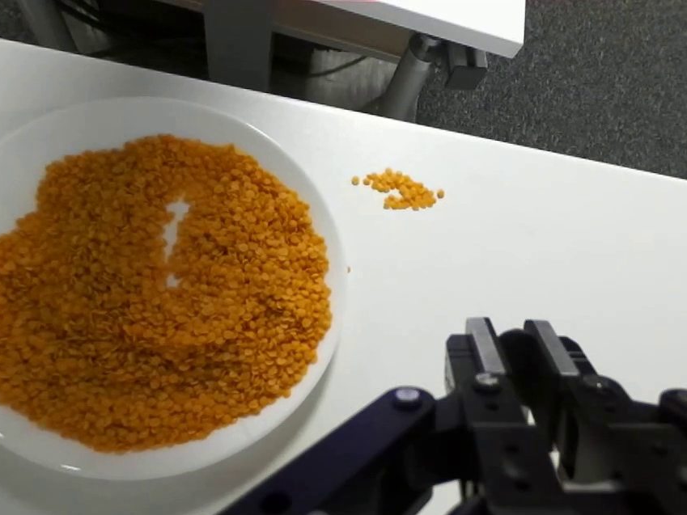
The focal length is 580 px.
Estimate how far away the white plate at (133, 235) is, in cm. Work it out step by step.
Actual size ~ 18.4 cm
Edge pixels: (133, 98), (133, 479)
Size in the image = 479 - 98 = 381 px
Depth = focal length * actual size / size in the image = 580 * 18.4 / 381 = 28.0 cm
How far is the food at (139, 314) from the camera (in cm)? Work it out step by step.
Actual size ~ 15.3 cm
Edge pixels: (47, 429), (259, 167)
Size in the image = sqrt((259 - 47)**2 + (429 - 167)**2) = 337 px
Depth = focal length * actual size / size in the image = 580 * 15.3 / 337 = 26.3 cm
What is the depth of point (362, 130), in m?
0.346
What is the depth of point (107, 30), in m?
0.869
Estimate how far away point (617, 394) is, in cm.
12.6
